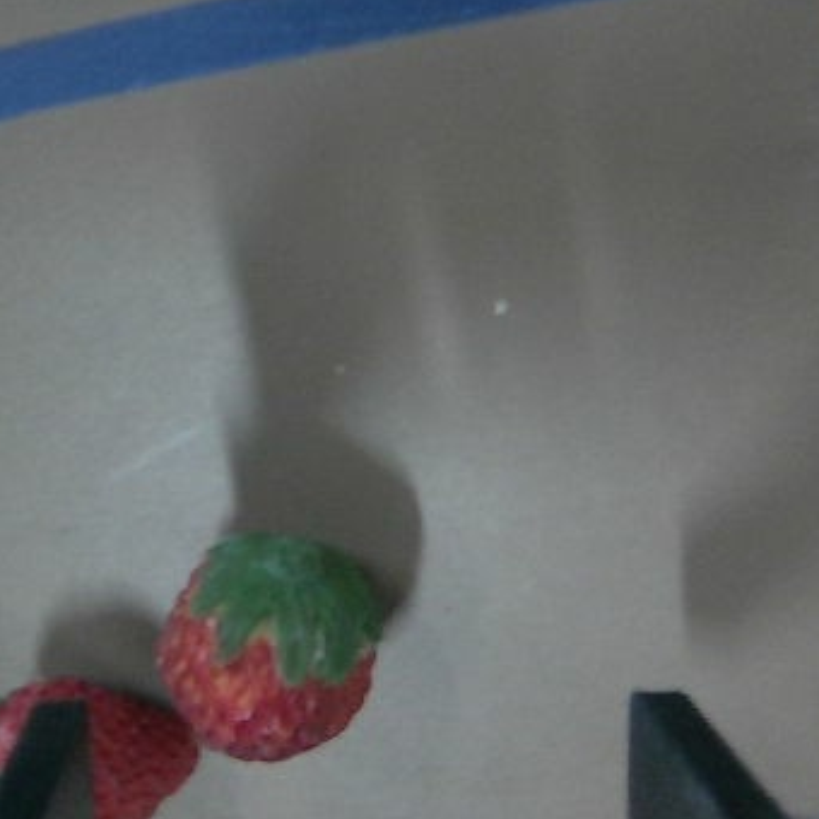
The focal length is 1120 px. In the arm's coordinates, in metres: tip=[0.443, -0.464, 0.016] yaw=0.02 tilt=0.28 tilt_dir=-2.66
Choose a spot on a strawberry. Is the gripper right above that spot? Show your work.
Strawberry: pixel (270, 637)
Spot straight below the gripper: (379, 670)
Gap right in the image ≈ -0.011 m
Gap up in the image ≈ 0.019 m
Image right, in the arm's axes = (cos(yaw), sin(yaw)) = (cos(0.02), sin(0.02)) = (1.000, 0.020)
Image up, in the arm's axes = (-sin(yaw), cos(yaw)) = (-0.020, 1.000)
Move = gap right * image right + gap up * image up = -0.011 * (1.000, 0.020) + 0.019 * (-0.020, 1.000) = (-0.011, 0.019) m
Goal = tip + move = (0.443, -0.464) + (-0.011, 0.019) = (0.432, -0.445) m
Distance to move = sqrt((-0.011)^2 + 0.019^2) = 0.022 m
Lined up (within 0.02 m)? 0.022 >= 0.02, so no
